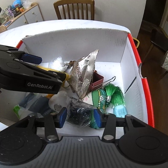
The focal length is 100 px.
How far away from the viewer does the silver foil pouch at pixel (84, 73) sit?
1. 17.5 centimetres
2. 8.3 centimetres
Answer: 1. 17.5 centimetres
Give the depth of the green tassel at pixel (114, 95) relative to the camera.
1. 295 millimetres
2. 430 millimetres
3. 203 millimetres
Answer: 3. 203 millimetres
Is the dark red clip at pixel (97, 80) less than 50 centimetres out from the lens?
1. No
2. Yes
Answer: 2. Yes
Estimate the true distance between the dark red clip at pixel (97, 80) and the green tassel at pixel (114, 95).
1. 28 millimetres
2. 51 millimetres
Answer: 2. 51 millimetres
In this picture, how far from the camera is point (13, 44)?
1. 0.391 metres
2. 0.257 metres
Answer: 1. 0.391 metres
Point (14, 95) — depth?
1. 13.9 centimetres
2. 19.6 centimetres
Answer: 2. 19.6 centimetres
